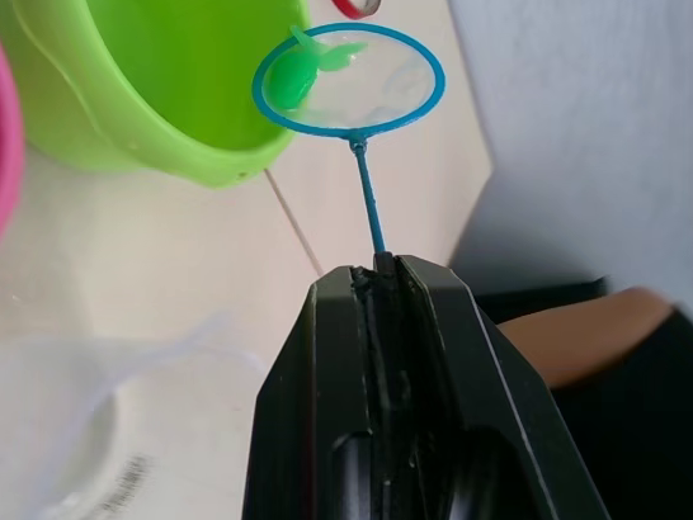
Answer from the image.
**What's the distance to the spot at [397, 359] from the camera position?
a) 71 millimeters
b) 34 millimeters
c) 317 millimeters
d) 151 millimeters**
a

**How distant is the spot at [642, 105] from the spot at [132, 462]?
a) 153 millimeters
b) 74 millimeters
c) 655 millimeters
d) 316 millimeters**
c

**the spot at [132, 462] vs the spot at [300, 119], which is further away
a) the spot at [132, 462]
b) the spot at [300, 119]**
a

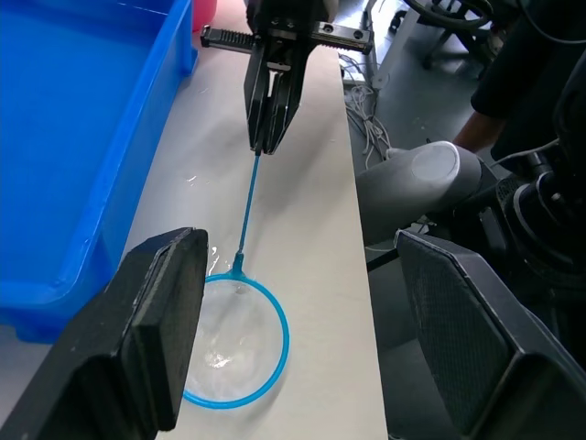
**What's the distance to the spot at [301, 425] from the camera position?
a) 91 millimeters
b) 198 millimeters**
b

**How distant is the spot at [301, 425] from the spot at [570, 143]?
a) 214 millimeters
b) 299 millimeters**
b

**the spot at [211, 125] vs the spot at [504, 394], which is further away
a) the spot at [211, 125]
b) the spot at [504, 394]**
a

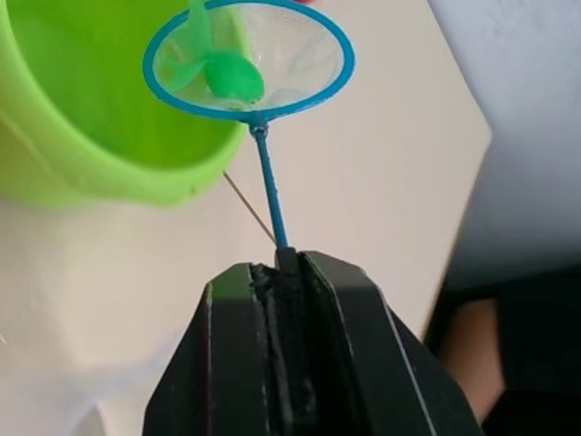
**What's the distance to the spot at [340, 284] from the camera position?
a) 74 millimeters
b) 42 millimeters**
a

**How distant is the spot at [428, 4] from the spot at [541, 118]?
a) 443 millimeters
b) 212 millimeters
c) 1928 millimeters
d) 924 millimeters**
b

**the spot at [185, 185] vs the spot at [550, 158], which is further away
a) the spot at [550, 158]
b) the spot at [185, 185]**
a

